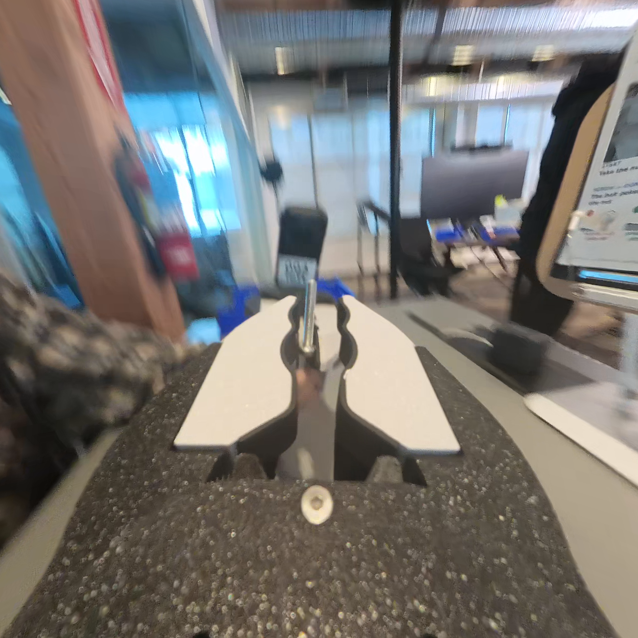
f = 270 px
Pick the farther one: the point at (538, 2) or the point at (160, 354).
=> The point at (538, 2).
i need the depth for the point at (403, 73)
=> Approx. 392 centimetres.
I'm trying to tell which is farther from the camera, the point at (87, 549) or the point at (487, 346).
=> The point at (487, 346).
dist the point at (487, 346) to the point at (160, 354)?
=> Approx. 58 centimetres.
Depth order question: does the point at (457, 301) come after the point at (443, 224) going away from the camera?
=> No.
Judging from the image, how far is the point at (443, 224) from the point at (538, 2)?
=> Approx. 249 centimetres.
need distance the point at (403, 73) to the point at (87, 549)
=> Approx. 547 centimetres.
